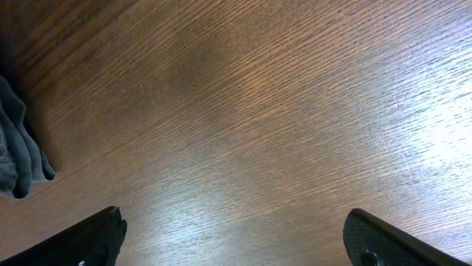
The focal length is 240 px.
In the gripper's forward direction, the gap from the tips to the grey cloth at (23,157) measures 117 mm.
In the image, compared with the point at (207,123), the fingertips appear lower.
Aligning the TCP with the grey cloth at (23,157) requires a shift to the left.
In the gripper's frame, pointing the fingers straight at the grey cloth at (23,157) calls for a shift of 196 mm to the left and 42 mm down.
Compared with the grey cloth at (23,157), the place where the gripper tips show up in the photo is lower.
